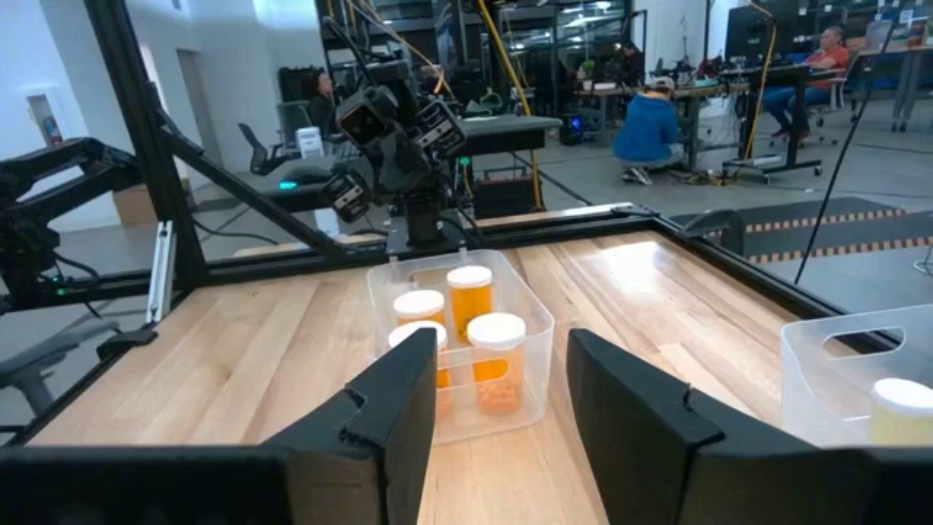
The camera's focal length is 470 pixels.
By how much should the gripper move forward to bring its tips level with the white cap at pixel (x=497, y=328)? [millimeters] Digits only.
218
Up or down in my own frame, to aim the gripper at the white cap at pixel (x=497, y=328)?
down
